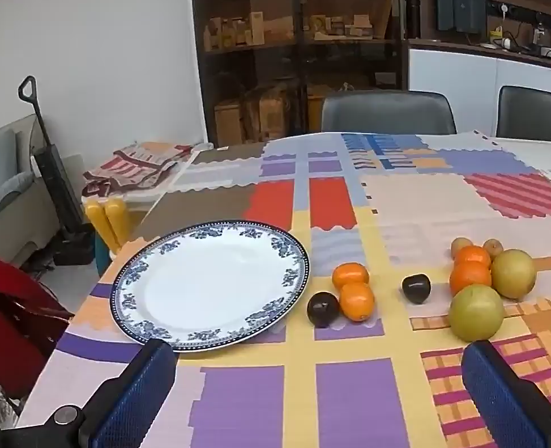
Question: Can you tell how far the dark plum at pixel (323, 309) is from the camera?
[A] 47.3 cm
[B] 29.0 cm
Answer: B

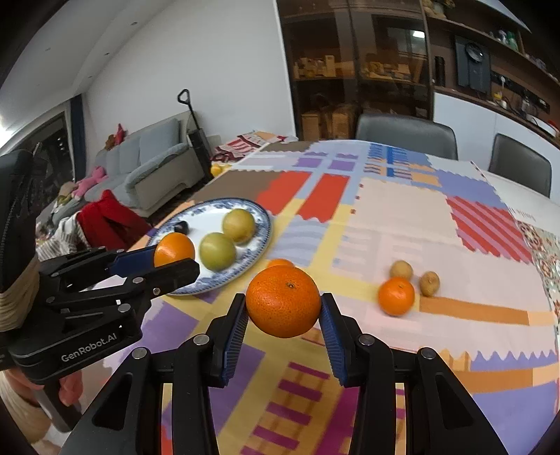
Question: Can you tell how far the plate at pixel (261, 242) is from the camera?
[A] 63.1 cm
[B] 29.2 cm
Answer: B

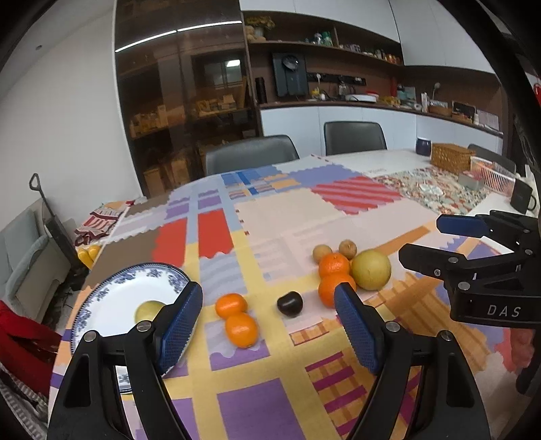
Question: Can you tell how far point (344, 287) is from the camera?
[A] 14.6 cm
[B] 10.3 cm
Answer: B

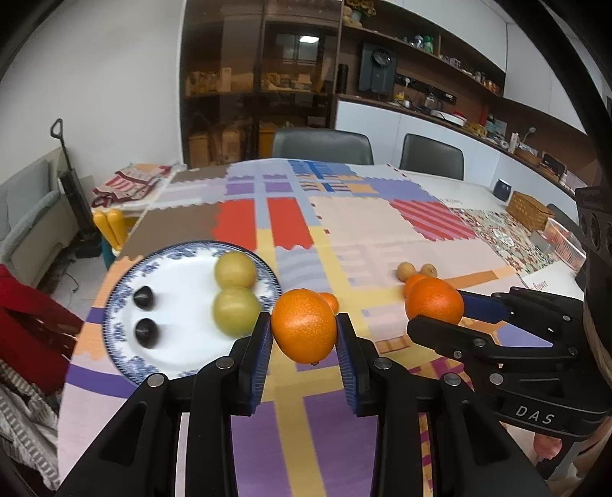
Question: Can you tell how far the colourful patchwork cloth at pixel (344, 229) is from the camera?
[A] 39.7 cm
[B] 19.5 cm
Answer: A

